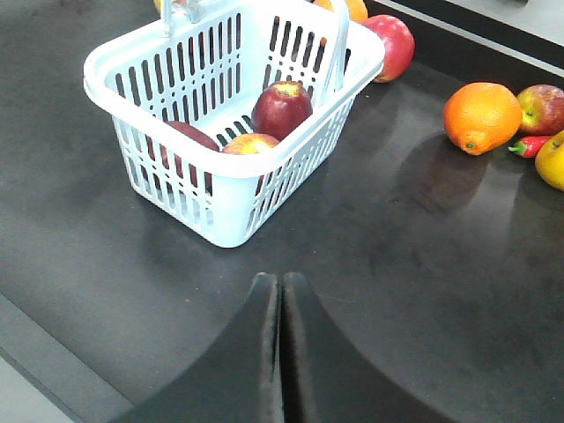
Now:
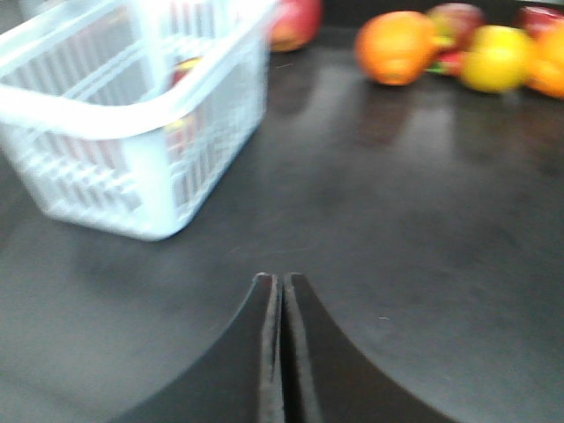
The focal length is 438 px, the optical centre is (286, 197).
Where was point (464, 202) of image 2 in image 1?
[504, 301]
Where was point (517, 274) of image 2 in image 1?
[532, 392]
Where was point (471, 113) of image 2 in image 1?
[536, 207]
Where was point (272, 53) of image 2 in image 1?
hidden
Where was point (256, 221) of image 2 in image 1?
[306, 257]
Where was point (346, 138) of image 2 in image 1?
[409, 196]
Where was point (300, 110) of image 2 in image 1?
[372, 151]
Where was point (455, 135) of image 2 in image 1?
[514, 226]
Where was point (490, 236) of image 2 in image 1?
[518, 345]
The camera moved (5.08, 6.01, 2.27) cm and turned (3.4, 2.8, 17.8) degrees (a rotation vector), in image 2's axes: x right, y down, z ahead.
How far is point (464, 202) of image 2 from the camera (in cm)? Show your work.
Match in image 1: (504, 301)
Lens distortion: small
Corrected for the turn = (504, 301) rotated by (-3.4, -2.8, -17.8) degrees = (505, 258)
Shift in y = 258 - 202 = 56 px
Pixels from centre = 258 - 197 = 61 px
Depth = (focal length * move down - pixels from centre * move ahead) / shift = (438 * 6.01 - 61 * 2.27) / 56 = (2632.38 - 138.47) / 56 = 2493.91 / 56 = 44.5 cm
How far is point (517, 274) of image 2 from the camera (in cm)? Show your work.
Match in image 1: (532, 392)
Lens distortion: small
Corrected for the turn = (532, 392) rotated by (-3.4, -2.8, -17.8) degrees = (561, 335)
Shift in y = 335 - 274 = 61 px
Pixels from centre = 335 - 197 = 138 px
Depth = (focal length * move down - pixels from centre * move ahead) / shift = (438 * 6.01 - 138 * 2.27) / 61 = (2632.38 - 313.26) / 61 = 2319.12 / 61 = 38.0 cm
